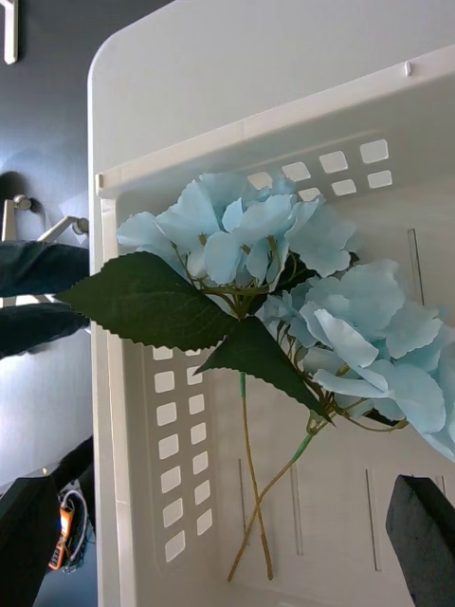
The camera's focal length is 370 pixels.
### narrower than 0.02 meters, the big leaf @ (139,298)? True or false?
False

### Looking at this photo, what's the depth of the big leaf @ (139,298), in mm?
221 millimeters

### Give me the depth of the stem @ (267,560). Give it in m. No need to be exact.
0.31 meters

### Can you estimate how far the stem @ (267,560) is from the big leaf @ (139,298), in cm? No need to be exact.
25 centimeters

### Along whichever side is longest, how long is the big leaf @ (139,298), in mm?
80 millimeters

